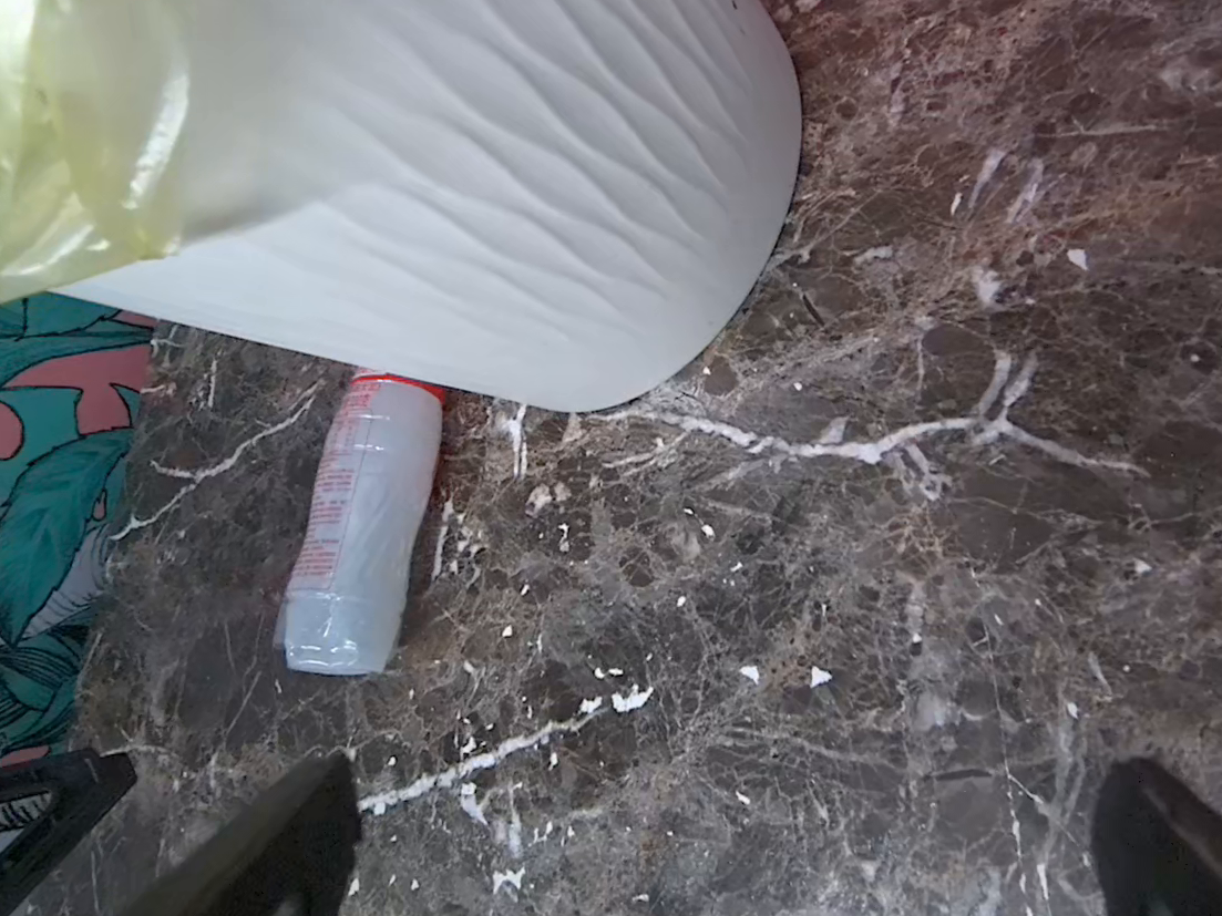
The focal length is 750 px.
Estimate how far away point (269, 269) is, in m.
0.20
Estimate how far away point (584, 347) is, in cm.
28.7
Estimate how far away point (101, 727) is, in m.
0.54
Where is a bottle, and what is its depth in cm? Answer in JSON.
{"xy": [361, 537], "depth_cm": 34.8}
